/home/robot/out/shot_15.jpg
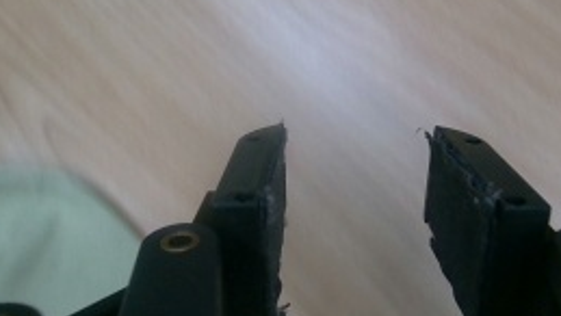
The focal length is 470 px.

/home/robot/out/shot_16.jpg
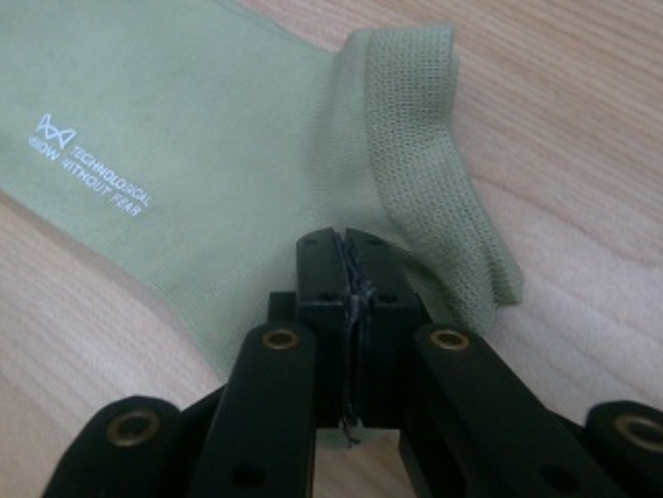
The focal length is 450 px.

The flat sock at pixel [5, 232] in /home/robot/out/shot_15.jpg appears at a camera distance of 17.6 cm.
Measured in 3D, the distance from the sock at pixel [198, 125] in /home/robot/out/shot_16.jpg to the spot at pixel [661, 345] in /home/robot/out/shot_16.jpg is 13.0 cm.
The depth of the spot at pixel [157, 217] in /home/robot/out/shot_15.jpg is 18.2 cm.
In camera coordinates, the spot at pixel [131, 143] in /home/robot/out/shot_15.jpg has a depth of 19.1 cm.
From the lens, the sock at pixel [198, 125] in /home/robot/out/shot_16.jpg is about 12.4 cm away.
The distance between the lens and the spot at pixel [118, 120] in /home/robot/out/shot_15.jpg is 19.4 cm.
